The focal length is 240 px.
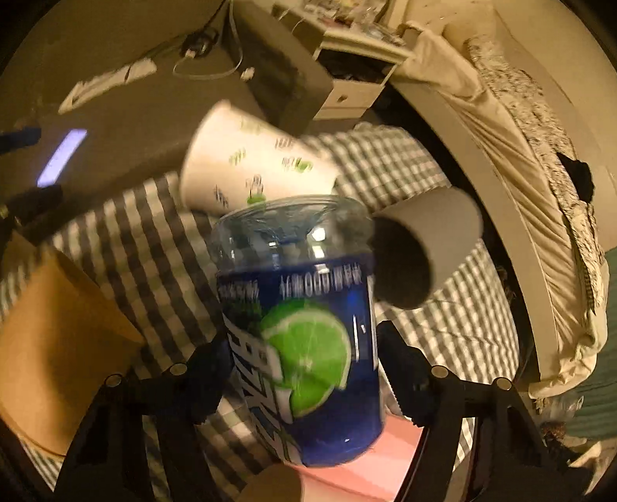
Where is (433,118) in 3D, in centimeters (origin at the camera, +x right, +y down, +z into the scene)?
(54.2, -58.2, 83.1)

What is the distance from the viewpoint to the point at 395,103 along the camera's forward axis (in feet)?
3.651

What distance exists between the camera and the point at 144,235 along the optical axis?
0.138 m

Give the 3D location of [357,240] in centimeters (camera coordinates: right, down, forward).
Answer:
(1.8, -0.4, 8.8)

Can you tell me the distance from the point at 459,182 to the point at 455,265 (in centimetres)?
111.4

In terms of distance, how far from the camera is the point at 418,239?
0.126 m

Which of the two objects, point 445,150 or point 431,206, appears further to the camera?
point 445,150

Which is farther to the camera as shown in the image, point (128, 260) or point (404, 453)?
point (128, 260)

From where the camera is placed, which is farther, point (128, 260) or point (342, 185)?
point (342, 185)

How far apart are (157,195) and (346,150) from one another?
0.174 metres

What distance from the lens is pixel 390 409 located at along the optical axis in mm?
130

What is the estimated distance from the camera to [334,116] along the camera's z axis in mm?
991

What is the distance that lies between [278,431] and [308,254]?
2.90 inches

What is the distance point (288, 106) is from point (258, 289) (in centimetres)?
49.1

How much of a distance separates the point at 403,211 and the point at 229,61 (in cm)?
72.3

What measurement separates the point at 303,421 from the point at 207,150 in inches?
5.03

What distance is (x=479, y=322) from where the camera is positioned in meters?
0.212

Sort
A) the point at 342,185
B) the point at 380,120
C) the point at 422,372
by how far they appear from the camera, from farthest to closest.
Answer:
the point at 380,120
the point at 342,185
the point at 422,372

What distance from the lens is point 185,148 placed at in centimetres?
42.2

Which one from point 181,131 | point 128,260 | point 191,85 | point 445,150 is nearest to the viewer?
point 128,260

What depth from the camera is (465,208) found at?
16.0 cm

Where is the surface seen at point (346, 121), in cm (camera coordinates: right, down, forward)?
(18.5, -63.3, 104.5)

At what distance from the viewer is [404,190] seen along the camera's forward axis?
23.2cm
